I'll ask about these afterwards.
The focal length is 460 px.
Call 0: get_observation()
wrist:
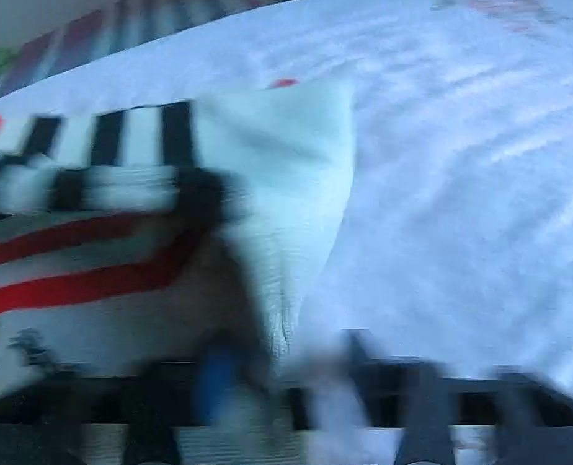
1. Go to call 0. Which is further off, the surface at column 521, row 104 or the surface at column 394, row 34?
the surface at column 394, row 34
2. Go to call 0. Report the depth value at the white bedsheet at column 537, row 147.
0.226m
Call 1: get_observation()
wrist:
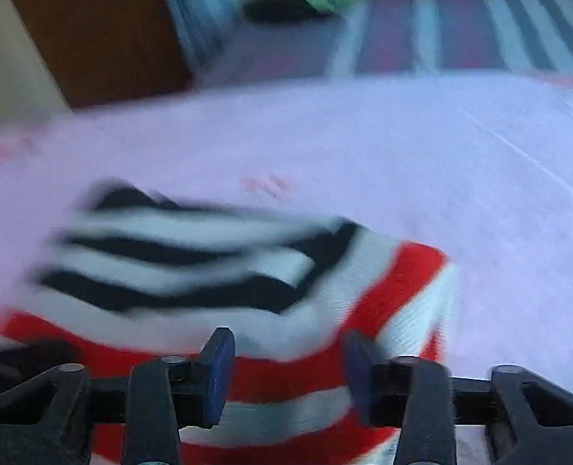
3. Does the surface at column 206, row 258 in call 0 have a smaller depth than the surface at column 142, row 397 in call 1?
no
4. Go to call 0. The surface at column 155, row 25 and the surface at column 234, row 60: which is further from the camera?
the surface at column 155, row 25
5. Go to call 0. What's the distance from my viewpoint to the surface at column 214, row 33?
0.408m
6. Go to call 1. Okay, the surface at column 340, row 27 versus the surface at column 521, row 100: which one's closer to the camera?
the surface at column 521, row 100
